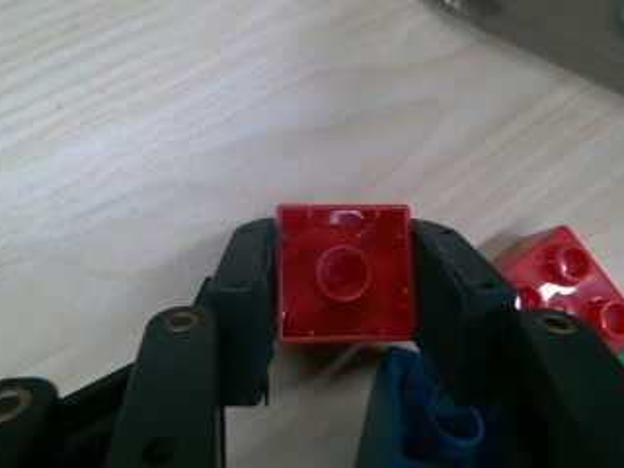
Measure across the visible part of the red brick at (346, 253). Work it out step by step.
Physical size ~ 2.9 cm
Edge pixels: (346, 205), (346, 342)
Size in the image = 342 - 205 = 137 px
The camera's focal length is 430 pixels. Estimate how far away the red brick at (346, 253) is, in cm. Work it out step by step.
Depth = focal length * physical size / size in the image = 430 * 2.9 / 137 = 9.1 cm
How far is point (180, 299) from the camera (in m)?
0.118
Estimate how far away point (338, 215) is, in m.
0.094
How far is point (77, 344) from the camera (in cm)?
11.4
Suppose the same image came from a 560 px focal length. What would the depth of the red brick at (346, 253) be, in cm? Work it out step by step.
Depth = focal length * physical size / size in the image = 560 * 2.9 / 137 = 11.9 cm
